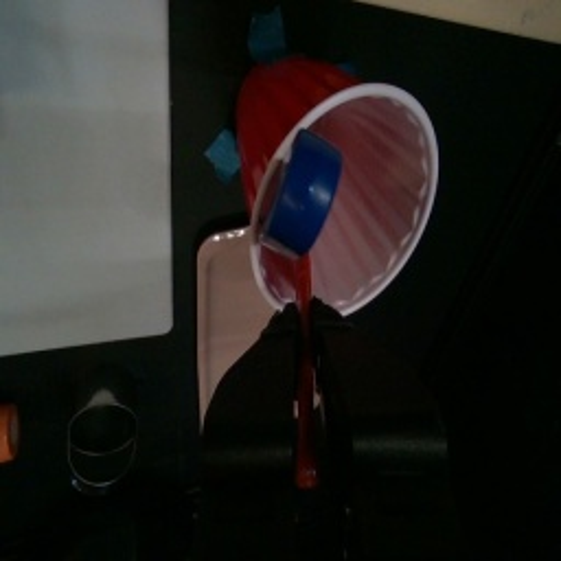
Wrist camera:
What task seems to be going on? Moving a scoop at a cup's opening
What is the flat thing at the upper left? A white board
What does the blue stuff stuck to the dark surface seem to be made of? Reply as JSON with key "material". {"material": "tape"}
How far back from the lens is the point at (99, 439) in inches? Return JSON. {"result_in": 12.6}
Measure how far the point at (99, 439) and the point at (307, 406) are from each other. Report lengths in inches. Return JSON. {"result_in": 11.2}
